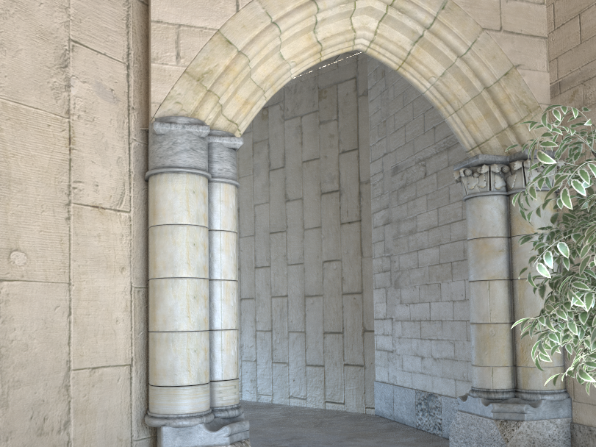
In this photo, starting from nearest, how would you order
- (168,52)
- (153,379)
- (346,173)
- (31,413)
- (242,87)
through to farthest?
1. (31,413)
2. (153,379)
3. (168,52)
4. (242,87)
5. (346,173)

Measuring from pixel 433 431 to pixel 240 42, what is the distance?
3083 mm

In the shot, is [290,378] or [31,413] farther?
[290,378]

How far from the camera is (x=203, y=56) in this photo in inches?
120

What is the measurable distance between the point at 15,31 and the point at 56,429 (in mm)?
1533

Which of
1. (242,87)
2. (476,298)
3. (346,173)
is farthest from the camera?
(346,173)

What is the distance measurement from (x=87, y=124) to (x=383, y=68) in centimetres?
352

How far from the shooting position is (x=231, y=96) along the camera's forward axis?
3172 millimetres

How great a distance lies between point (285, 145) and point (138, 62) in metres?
3.79

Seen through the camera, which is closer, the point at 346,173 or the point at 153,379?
the point at 153,379

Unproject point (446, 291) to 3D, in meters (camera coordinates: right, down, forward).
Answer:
(1.06, 0.48, 4.58)

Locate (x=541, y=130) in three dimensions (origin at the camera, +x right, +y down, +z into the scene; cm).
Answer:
(132, -50, 354)

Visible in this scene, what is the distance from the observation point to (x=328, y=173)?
6.37 meters

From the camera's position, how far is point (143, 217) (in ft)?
9.94

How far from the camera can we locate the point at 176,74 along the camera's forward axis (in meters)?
3.01

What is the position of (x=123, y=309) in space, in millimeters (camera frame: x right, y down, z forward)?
(-765, 381, 2867)

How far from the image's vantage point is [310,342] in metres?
6.33

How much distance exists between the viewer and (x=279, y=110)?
696 centimetres

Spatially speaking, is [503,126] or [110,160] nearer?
[110,160]

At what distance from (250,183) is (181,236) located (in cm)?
437

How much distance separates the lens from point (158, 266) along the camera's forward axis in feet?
9.33

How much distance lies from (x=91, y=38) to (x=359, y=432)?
10.9ft

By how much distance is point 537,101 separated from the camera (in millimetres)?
3560
